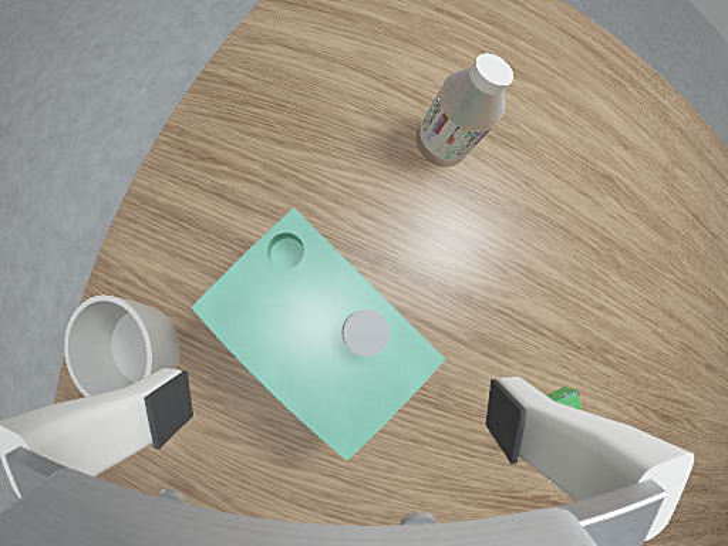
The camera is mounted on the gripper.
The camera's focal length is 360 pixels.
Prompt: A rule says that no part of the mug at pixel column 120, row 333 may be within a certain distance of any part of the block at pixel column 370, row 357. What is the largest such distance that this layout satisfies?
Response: 0.039 metres

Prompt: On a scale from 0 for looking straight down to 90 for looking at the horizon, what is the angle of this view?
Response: 11°

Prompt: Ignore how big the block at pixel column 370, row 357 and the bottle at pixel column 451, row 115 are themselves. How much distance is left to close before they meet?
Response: 0.137 metres

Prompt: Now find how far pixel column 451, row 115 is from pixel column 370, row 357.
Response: 0.190 metres

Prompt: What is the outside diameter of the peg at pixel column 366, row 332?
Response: 0.029 metres

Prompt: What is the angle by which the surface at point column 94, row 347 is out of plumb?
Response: 4°

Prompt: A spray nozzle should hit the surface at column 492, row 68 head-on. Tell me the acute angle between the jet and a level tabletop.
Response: 90°

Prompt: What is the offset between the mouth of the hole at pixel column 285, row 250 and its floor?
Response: 0.017 metres

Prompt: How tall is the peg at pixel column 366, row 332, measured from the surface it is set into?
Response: 0.011 metres

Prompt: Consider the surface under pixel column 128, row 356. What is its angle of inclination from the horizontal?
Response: 0°

